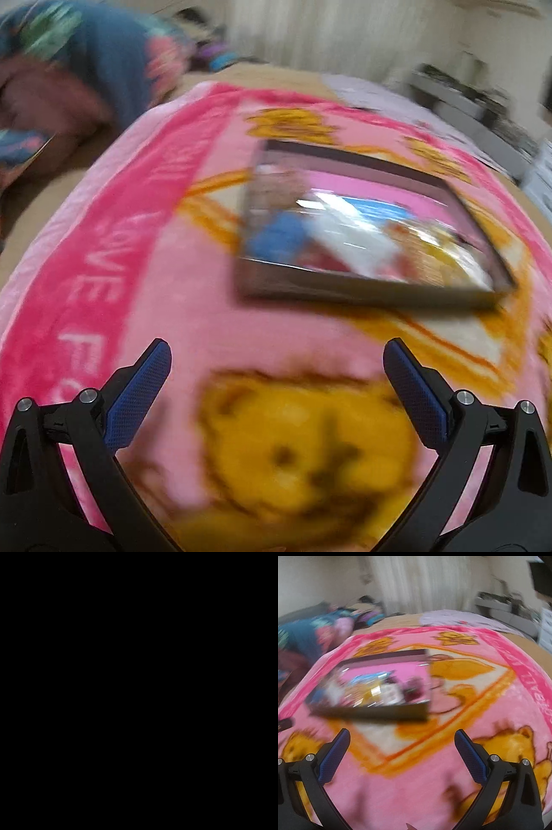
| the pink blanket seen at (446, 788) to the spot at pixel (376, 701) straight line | 183 millimeters |
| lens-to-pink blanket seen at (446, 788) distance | 122 millimeters |
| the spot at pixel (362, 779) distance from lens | 137 millimeters |
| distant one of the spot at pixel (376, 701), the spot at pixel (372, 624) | The spot at pixel (372, 624) |
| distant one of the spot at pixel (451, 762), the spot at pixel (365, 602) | The spot at pixel (365, 602) |
